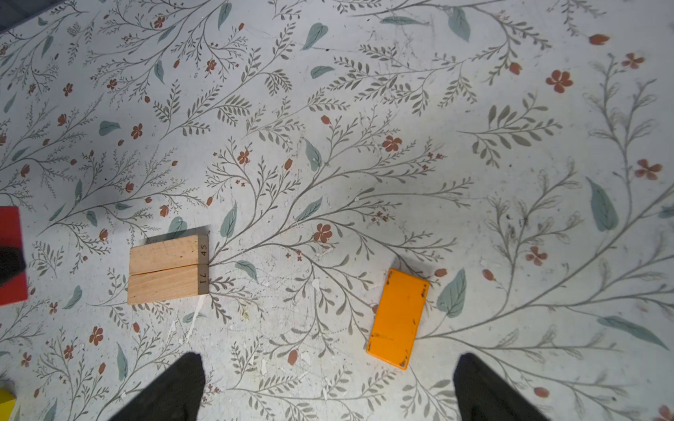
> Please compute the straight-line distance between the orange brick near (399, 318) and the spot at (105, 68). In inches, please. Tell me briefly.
Somewhere around 16.9 inches.
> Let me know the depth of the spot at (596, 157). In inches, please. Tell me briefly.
Maybe 7.6 inches.
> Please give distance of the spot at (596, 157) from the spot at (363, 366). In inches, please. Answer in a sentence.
It comes to 8.4 inches.
